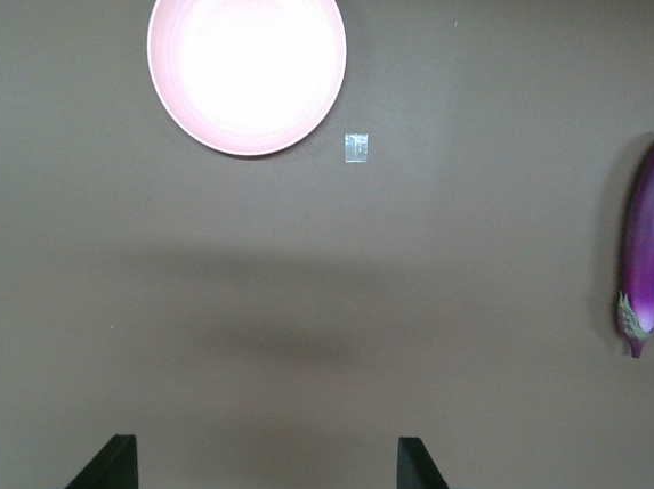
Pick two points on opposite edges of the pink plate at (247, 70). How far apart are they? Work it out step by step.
True size ≈ 19.0 cm
Edges: (152, 78), (342, 78)
Size in pixels = 342 - 152 = 190 px
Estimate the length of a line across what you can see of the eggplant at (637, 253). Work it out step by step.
True size ≈ 21.0 cm
Edges: (637, 173), (637, 357)
Size in pixels = 357 - 173 = 184 px
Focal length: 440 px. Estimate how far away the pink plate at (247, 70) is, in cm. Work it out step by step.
Depth = focal length × true size / size in pixels = 440 × 19.0 / 190 = 44.0 cm
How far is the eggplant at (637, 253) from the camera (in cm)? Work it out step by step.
Depth = focal length × true size / size in pixels = 440 × 21.0 / 184 = 50.2 cm
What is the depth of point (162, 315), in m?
0.51
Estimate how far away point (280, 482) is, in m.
0.56
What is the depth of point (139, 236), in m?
0.50
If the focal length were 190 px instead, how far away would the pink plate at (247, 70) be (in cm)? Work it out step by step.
Depth = focal length × true size / size in pixels = 190 × 19.0 / 190 = 19.0 cm
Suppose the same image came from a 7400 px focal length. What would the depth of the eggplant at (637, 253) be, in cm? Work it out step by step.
Depth = focal length × true size / size in pixels = 7400 × 21.0 / 184 = 844.6 cm
